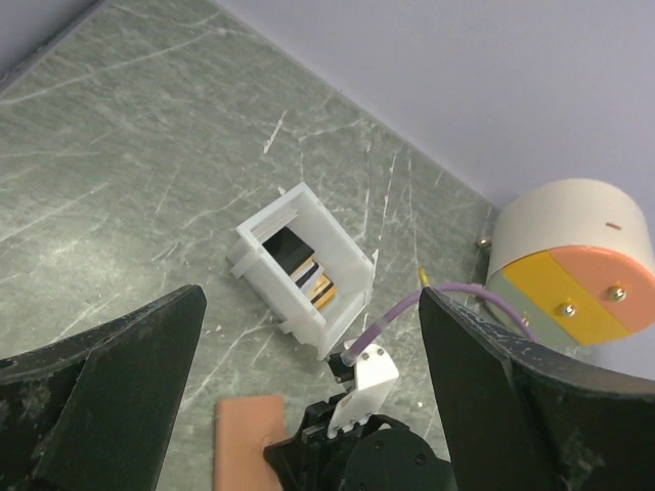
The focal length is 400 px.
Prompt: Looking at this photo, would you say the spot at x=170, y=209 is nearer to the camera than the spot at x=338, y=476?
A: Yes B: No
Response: B

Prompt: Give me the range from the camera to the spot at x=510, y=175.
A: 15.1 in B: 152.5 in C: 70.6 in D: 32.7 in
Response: D

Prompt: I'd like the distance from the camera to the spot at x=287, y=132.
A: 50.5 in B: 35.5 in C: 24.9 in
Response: C

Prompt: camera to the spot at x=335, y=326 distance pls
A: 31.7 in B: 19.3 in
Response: B

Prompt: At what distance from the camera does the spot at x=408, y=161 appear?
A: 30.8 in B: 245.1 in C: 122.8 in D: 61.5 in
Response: A

